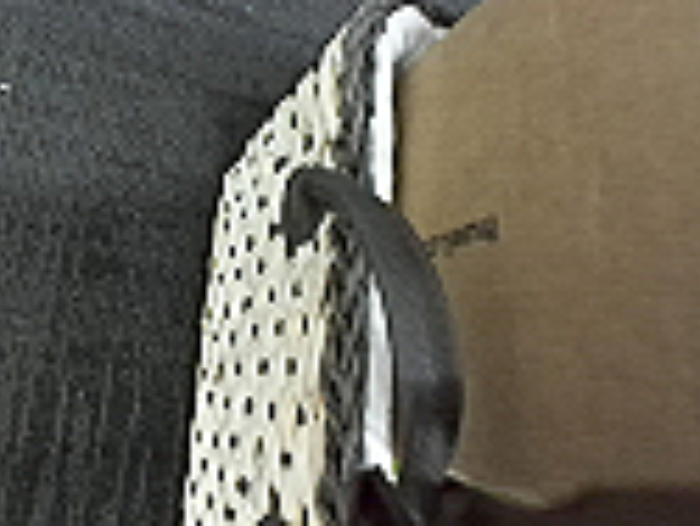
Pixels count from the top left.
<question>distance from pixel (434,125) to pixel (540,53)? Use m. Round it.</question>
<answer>Approximately 0.04 meters.</answer>
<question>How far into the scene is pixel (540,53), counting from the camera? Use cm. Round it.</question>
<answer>15 centimeters.</answer>
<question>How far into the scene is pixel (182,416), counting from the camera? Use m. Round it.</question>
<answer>Pixel (182,416) sits about 0.29 meters away.</answer>
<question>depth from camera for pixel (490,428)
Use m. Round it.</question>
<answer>Looks like 0.14 meters.</answer>
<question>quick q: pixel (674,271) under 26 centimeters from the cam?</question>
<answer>Yes</answer>
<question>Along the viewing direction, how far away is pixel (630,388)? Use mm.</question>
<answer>Around 111 millimeters.</answer>
